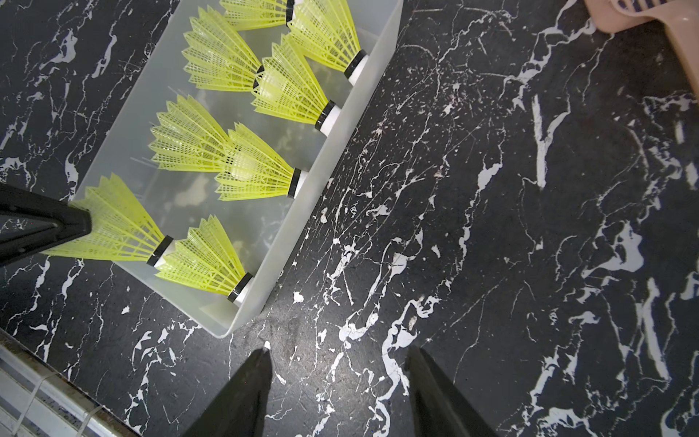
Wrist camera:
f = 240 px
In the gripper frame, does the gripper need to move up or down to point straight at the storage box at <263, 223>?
Down

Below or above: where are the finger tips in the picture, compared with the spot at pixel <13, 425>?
Above

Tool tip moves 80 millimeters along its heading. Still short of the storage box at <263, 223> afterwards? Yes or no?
Yes

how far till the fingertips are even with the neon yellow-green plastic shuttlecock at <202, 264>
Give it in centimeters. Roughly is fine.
About 10 centimeters

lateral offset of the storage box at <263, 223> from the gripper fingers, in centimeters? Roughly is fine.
Left: 8 centimeters

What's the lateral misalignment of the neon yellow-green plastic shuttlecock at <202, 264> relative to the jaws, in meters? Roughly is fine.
Left: 0.11 meters

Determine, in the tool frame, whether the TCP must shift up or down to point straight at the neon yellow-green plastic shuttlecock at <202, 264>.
Down

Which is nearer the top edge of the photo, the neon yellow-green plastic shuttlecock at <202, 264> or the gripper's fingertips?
The neon yellow-green plastic shuttlecock at <202, 264>

